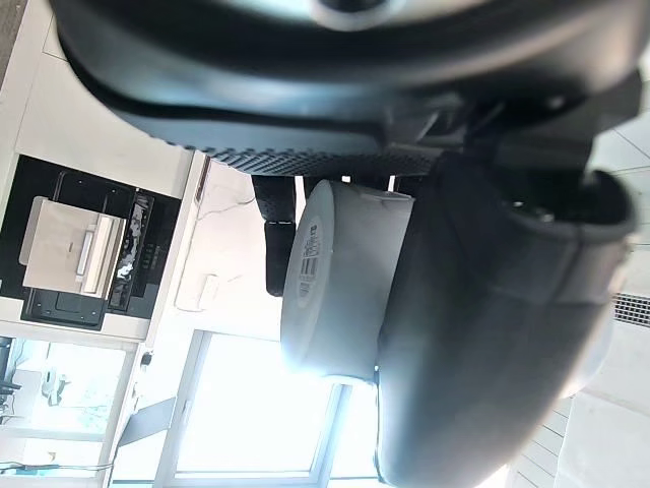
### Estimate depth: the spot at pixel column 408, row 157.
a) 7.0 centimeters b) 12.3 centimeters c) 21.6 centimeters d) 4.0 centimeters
a

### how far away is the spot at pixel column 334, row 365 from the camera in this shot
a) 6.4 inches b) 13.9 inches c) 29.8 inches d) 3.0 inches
d

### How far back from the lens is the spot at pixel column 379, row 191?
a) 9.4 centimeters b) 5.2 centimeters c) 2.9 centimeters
a

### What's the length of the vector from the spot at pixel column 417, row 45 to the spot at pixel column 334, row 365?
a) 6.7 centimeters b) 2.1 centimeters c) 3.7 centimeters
a

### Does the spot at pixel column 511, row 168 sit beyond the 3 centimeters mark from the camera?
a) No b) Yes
b

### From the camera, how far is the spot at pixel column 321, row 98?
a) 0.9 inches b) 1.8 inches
b

